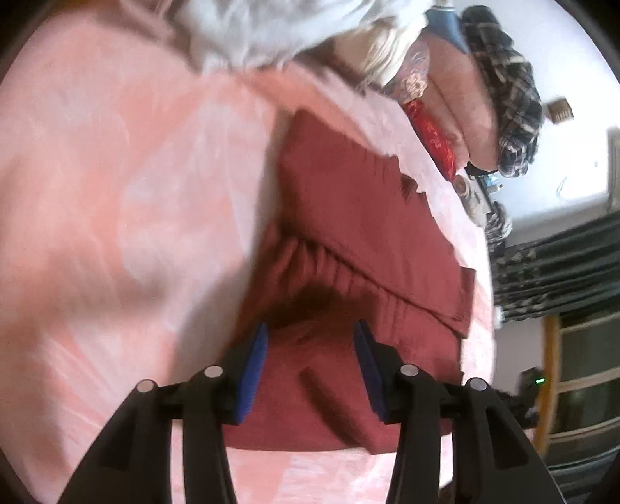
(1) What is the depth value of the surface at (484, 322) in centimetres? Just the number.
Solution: 60.9
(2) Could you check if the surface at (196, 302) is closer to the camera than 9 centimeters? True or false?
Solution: false
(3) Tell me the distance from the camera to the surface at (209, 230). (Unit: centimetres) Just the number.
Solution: 17.8
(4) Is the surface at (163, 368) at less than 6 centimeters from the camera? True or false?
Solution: false
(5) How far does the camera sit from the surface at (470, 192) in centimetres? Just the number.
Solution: 71.6
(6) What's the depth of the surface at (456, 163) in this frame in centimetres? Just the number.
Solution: 70.3
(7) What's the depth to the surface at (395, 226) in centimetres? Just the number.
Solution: 32.8
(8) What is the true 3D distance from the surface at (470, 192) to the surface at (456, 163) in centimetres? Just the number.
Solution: 11.9
